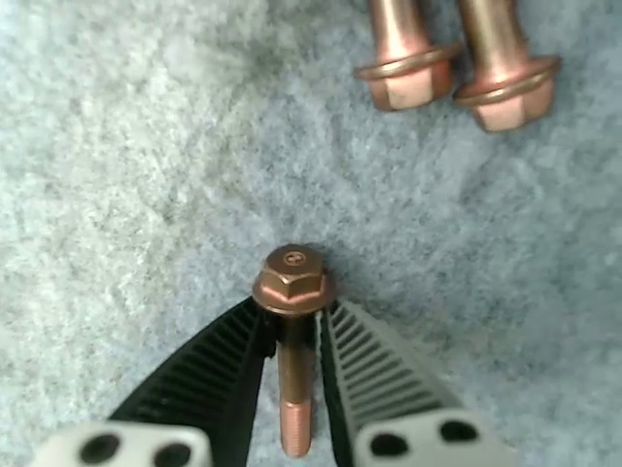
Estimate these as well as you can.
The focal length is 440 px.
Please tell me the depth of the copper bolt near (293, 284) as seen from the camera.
101 mm.
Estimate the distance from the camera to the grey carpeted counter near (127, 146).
98 mm.
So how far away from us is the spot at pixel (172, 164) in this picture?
100 mm.
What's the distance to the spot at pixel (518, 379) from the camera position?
134 mm.
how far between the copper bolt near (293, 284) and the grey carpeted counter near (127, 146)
48 mm.
